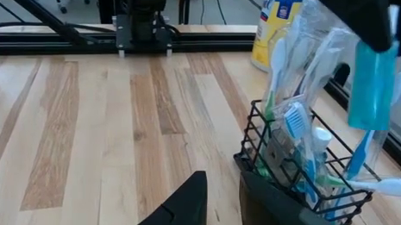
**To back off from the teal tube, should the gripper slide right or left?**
Left

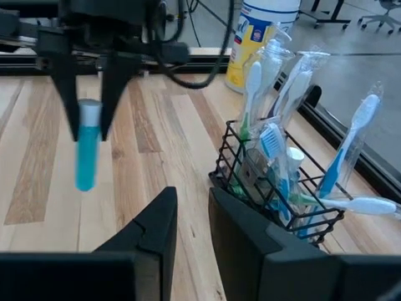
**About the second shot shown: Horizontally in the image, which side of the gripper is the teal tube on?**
Left

